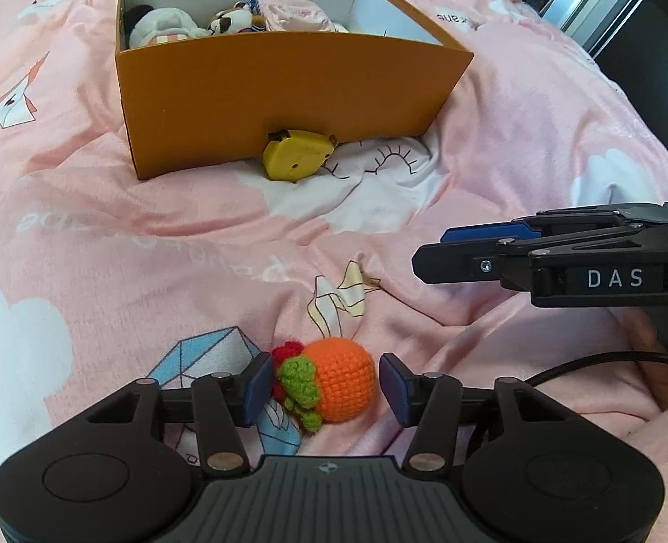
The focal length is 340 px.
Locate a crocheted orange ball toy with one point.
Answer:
(342, 386)

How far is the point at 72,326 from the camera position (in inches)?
4.03

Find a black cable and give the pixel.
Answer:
(580, 363)

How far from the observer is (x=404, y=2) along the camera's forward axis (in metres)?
0.290

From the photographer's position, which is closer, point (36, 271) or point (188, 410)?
point (188, 410)

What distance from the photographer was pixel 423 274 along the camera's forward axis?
0.518 feet

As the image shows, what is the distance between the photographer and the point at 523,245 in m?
0.120

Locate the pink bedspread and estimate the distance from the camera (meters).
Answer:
(141, 248), 0.151 meters

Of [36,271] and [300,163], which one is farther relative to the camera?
[300,163]

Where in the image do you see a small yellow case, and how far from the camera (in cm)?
[296,158], 26.3 cm

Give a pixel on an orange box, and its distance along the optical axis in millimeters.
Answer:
(279,96), 218 millimeters

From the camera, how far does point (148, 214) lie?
204 millimetres

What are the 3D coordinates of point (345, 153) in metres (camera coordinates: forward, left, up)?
(0.307, -0.011, 0.110)

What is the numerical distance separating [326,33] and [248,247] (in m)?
0.151

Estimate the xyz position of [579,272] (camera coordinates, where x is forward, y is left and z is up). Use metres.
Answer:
(0.094, -0.083, 0.000)

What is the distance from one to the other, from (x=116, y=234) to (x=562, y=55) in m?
0.504

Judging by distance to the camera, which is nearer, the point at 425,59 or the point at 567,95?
the point at 425,59

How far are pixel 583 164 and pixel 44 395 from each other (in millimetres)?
399

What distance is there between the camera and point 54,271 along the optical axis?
11.4 cm

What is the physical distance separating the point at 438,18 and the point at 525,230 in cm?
52.1

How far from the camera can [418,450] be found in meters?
0.063

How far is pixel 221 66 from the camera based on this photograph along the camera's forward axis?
0.174 metres
